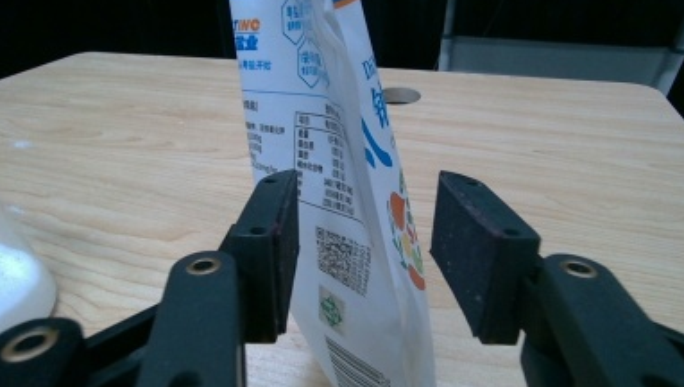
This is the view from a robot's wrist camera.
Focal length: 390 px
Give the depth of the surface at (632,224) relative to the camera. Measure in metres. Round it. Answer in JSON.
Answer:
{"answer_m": 0.23}
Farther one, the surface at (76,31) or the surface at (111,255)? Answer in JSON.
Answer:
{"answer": "surface at (76,31)"}
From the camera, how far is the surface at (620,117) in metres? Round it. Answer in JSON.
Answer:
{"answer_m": 0.34}
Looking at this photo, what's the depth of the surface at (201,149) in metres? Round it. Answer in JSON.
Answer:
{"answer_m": 0.33}
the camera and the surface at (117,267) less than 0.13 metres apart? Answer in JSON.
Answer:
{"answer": false}
